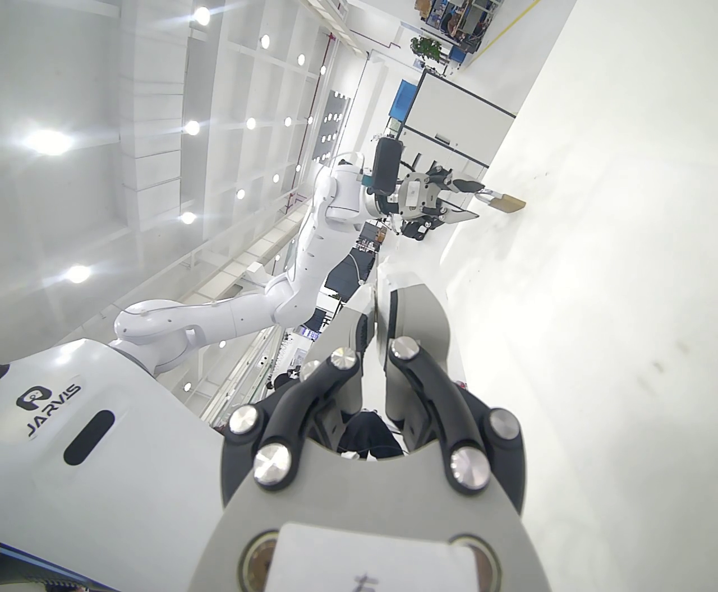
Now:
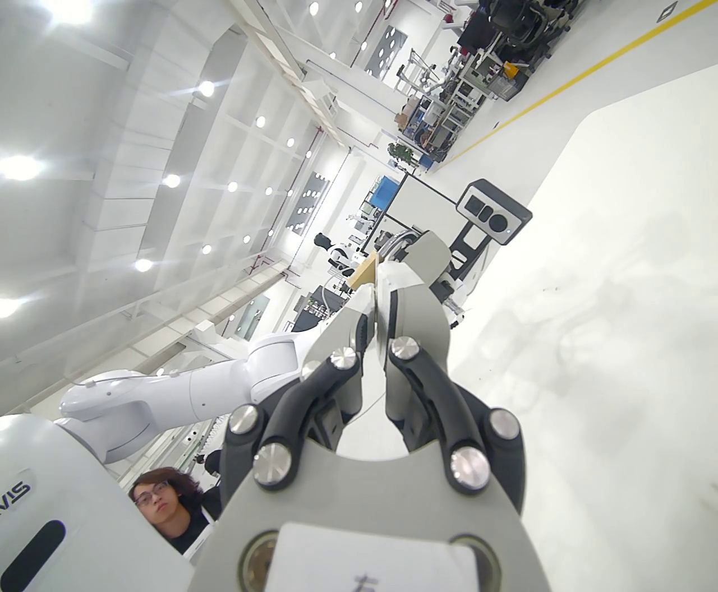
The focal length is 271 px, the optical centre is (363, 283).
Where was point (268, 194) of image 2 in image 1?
[288, 125]
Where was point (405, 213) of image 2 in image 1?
[427, 122]
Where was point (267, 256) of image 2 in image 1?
[299, 193]
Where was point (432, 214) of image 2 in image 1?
[461, 115]
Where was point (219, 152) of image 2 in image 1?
[230, 86]
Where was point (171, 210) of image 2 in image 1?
[198, 159]
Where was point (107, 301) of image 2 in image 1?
[164, 255]
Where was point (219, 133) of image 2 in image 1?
[225, 65]
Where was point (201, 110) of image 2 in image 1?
[202, 42]
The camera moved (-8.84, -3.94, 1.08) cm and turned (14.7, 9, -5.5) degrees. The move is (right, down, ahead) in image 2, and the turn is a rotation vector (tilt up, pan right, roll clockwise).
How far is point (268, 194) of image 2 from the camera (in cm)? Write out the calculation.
In image 1: (288, 125)
Lens distortion: small
Without the rotation = (288, 125) rotated by (-14.7, -9, 5.5) degrees = (263, 195)
Disparity in x = 263 − 268 = -5 px, too small to triangulate
Depth by eye ≈ 566.9 cm
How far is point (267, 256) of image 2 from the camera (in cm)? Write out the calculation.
In image 1: (299, 193)
Lens distortion: small
Without the rotation = (299, 193) rotated by (-14.7, -9, 5.5) degrees = (262, 256)
Disparity in x = 262 − 267 = -5 px, too small to triangulate
Depth by eye ≈ 648.6 cm
